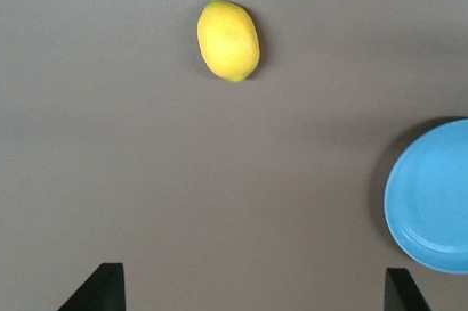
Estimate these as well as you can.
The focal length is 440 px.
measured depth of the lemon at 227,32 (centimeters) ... 45.0
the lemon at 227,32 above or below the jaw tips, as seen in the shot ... above
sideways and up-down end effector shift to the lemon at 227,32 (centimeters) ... left: 4.7, then up: 12.8
